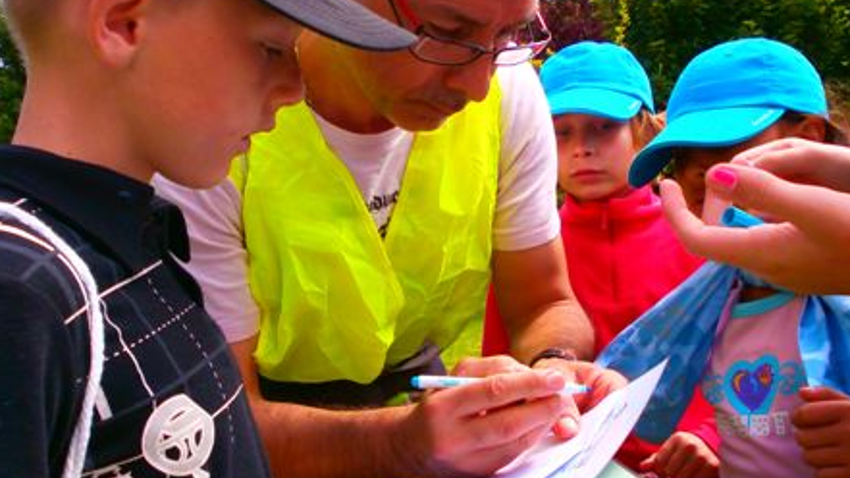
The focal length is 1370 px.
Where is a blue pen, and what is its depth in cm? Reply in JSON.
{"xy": [461, 382], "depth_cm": 107.3}
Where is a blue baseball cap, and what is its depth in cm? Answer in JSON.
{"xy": [731, 99], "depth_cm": 136.0}
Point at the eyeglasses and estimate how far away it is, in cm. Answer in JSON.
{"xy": [463, 49], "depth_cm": 120.5}
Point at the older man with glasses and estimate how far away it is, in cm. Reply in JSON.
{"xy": [407, 191], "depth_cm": 131.2}
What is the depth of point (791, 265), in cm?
88.8
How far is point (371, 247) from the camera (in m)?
1.262
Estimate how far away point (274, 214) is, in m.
1.234
